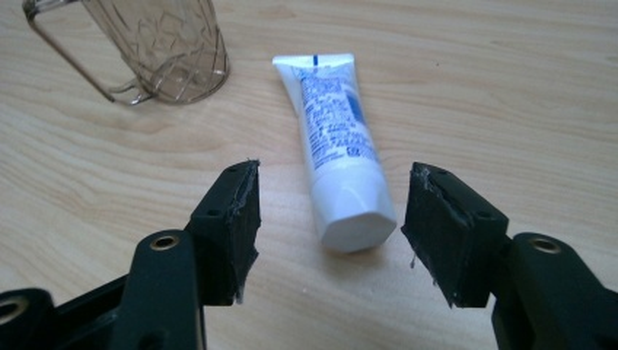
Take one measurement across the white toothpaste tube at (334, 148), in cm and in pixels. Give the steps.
True span ~ 3.4 cm
Endpoints: (305, 156), (370, 139)
Span in pixels = sqrt((370 - 305)**2 + (156 - 139)**2) = 67 px
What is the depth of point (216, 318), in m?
0.154
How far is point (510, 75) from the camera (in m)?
0.227
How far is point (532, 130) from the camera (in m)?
0.197
